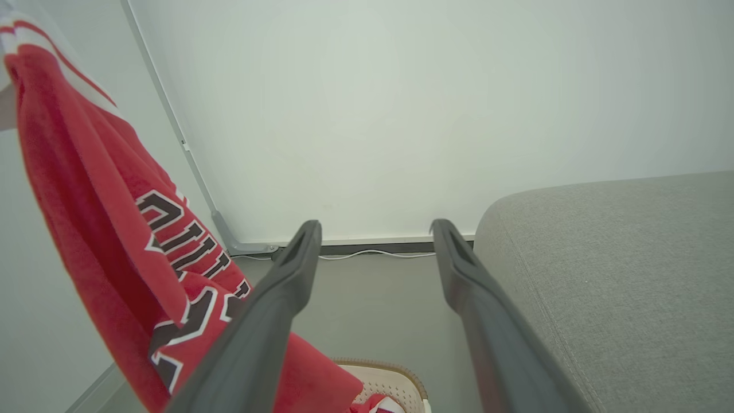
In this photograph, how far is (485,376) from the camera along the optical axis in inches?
2.52

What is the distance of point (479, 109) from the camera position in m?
0.724

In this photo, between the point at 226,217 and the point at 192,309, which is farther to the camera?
the point at 226,217

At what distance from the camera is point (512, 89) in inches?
27.03

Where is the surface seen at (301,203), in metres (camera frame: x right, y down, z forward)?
(-0.226, -0.003, 0.974)

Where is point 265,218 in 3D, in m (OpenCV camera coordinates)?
(-0.370, 0.049, 1.033)

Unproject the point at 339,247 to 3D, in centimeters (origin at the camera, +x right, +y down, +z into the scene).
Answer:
(-10.1, 15.4, 102.0)

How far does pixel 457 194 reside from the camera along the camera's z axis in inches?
33.34

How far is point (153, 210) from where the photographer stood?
0.141 metres

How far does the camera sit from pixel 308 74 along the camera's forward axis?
76.6 cm

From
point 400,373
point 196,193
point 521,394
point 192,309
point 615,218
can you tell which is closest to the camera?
point 521,394

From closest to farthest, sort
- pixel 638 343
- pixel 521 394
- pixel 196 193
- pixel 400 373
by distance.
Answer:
pixel 521 394, pixel 638 343, pixel 400 373, pixel 196 193

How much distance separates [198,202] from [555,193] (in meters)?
1.013

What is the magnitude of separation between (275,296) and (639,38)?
2.893ft

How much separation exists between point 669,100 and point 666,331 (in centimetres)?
67.3

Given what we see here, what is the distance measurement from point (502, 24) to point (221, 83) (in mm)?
759

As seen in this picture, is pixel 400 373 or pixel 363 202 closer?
pixel 400 373

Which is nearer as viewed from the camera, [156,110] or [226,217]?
[156,110]

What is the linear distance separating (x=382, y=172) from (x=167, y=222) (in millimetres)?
739

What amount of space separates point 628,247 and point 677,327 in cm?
11.7

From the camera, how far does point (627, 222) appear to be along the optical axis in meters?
0.377

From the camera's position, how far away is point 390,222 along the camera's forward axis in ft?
3.081

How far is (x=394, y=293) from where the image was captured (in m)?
0.817
